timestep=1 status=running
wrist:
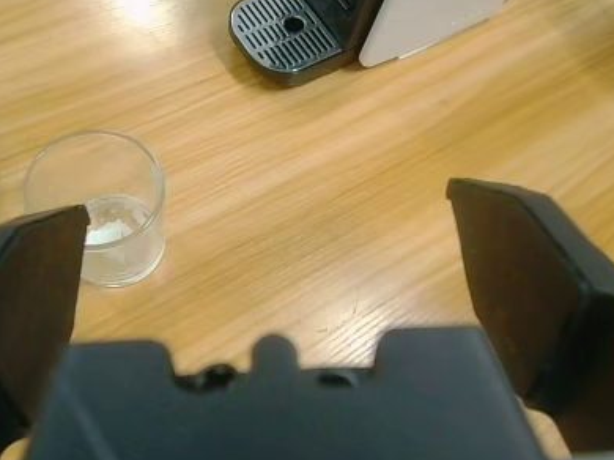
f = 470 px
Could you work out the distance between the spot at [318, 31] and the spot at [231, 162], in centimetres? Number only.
13.9
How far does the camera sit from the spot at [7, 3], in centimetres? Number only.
36.9
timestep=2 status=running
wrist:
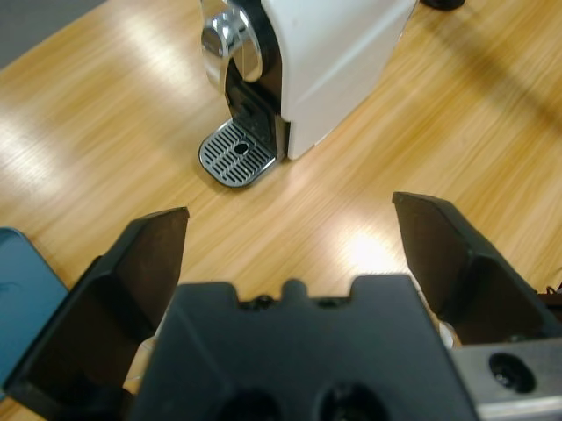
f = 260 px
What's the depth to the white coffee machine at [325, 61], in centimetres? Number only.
22.4
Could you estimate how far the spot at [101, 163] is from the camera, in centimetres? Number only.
34.7
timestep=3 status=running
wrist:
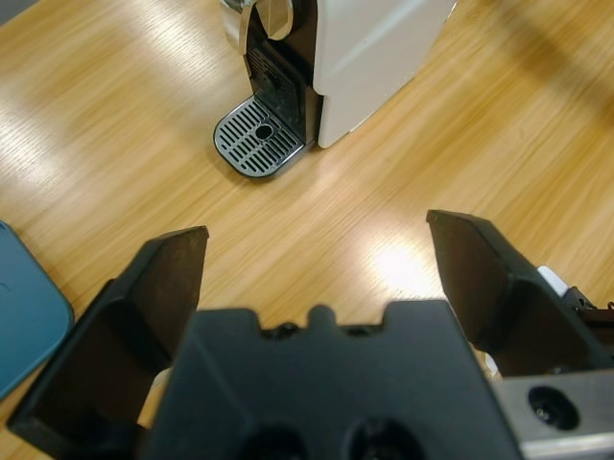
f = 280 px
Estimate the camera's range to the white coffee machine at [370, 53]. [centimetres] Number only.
23.6
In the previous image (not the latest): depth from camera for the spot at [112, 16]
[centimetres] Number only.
40.3
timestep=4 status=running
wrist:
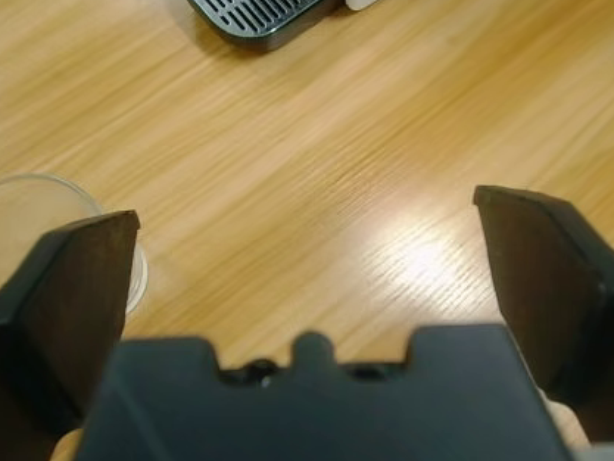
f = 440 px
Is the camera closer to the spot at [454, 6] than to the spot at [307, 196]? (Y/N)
N.
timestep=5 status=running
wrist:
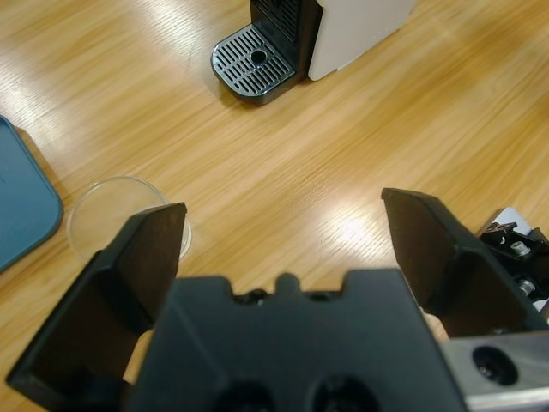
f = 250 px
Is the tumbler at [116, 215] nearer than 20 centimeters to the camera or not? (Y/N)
N.
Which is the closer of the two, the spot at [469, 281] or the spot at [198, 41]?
spot at [469, 281]
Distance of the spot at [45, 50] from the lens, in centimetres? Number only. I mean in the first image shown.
36.0
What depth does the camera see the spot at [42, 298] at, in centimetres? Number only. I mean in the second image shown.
30.2
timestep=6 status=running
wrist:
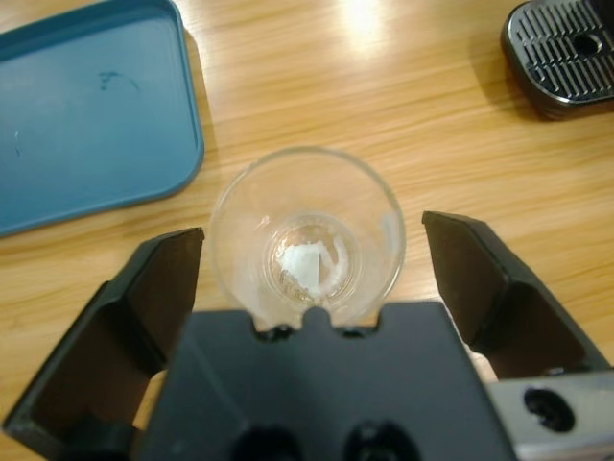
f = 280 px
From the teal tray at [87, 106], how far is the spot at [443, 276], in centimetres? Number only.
26.9
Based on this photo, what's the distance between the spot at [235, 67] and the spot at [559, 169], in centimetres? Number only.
24.3
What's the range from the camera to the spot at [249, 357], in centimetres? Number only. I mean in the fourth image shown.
27.3
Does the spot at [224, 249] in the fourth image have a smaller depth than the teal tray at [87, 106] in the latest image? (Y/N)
N.
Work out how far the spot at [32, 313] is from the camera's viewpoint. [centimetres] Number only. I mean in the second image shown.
29.7
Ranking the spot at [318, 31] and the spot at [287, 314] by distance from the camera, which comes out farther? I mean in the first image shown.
spot at [318, 31]
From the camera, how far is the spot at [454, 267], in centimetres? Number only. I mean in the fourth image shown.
30.1
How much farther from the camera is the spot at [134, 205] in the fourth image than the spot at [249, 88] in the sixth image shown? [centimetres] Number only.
7.6
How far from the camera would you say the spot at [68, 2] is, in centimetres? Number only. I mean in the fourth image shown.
31.3
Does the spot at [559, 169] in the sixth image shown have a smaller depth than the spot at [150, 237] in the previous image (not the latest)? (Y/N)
N.
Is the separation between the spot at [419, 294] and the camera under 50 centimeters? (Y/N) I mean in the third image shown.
Y.
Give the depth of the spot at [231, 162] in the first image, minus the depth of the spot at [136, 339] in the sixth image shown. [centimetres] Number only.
28.6
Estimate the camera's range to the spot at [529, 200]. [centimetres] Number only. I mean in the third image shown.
35.1
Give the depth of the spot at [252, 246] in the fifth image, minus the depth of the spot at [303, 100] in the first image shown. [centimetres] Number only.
-12.2
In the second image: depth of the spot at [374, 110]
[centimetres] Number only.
39.3
